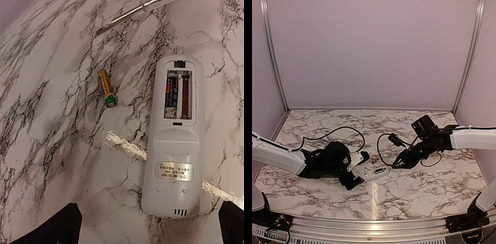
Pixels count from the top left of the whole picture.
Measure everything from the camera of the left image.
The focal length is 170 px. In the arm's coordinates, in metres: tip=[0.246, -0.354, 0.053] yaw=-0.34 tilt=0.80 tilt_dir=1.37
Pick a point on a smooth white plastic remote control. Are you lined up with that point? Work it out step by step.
Smooth white plastic remote control: pixel (174, 167)
Going straight down, the gripper lands at: (154, 210)
Gap right in the image ≈ 0.015 m
Gap up in the image ≈ 0.030 m
Image right, in the arm's axes = (cos(yaw), sin(yaw)) = (cos(-0.34), sin(-0.34)) = (0.943, -0.333)
Image up, in the arm's axes = (-sin(yaw), cos(yaw)) = (0.333, 0.943)
Move = gap right × image right + gap up × image up = 0.015 × (0.943, -0.333) + 0.030 × (0.333, 0.943) = (0.024, 0.023) m
Target = tip + move = (0.246, -0.354) + (0.024, 0.023) = (0.270, -0.331) m
Length of the move = √(0.024² + 0.023²) = 0.033 m
Lined up (within 0.02 m)? 0.033 ≥ 0.02, so no
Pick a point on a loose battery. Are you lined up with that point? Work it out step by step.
Loose battery: pixel (107, 87)
Going straight down, the gripper lands at: (154, 210)
Gap right in the image ≈ -0.044 m
Gap up in the image ≈ 0.109 m
Image right, in the arm's axes = (cos(yaw), sin(yaw)) = (cos(-0.34), sin(-0.34)) = (0.943, -0.333)
Image up, in the arm's axes = (-sin(yaw), cos(yaw)) = (0.333, 0.943)
Move = gap right × image right + gap up × image up = -0.044 × (0.943, -0.333) + 0.109 × (0.333, 0.943) = (-0.005, 0.117) m
Target = tip + move = (0.246, -0.354) + (-0.005, 0.117) = (0.241, -0.237) m
Length of the move = √((-0.005)² + 0.117²) = 0.117 m
Lined up (within 0.02 m)? 0.117 ≥ 0.02, so no
